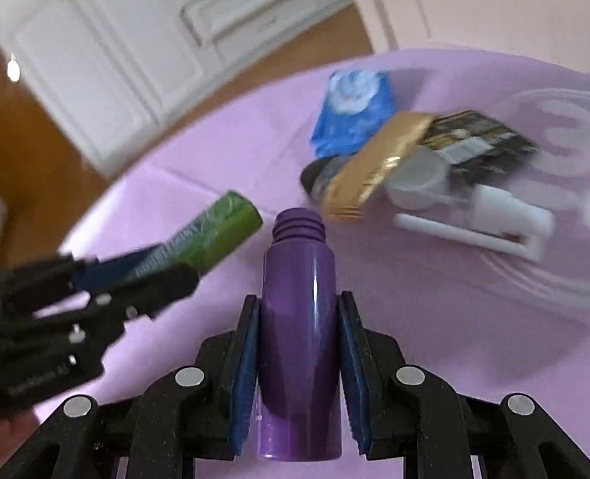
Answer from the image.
Query: Which has the larger depth value, pixel (77, 141) or pixel (474, 302)?
Result: pixel (77, 141)
Query: What's the distance from my viewpoint to pixel (415, 250)?
Result: 18.2 cm
Query: Tell me which of pixel (31, 171) and pixel (495, 96) is more distant from the lens.
Result: pixel (31, 171)
Query: what depth is pixel (310, 83) at
Result: 32.6 cm
Query: Let me know the depth of pixel (91, 125).
Result: 170.2 cm
